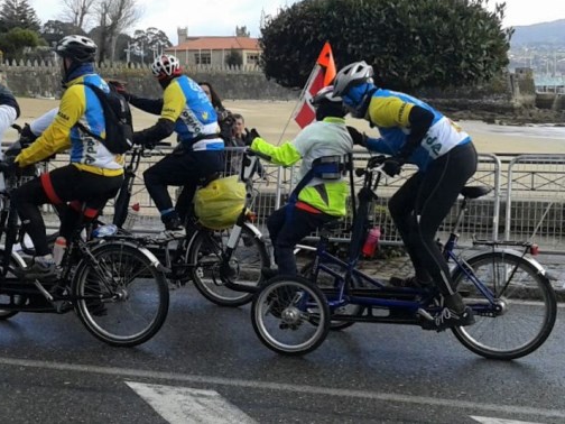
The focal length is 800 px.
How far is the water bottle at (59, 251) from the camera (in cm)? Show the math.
Edges: (62, 236), (55, 265)
Real size ≈ 20.9 cm
Size in the image = √((62 − 55)² + (265 − 236)²) = 30 px
Distance from the camera = focal length × real size / size in the image = 800 × 20.9 / 30 = 557.3 cm
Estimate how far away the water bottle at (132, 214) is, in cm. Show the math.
Edges: (137, 202), (128, 230)
Real size ≈ 28.4 cm
Size in the image = √((137 − 128)² + (230 − 202)²) = 29 px
Distance from the camera = focal length × real size / size in the image = 800 × 28.4 / 29 = 783.4 cm
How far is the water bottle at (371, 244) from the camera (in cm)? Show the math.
Edges: (376, 226), (367, 258)
Real size ≈ 22.6 cm
Size in the image = √((376 − 367)² + (258 − 226)²) = 33 px
Distance from the camera = focal length × real size / size in the image = 800 × 22.6 / 33 = 547.9 cm
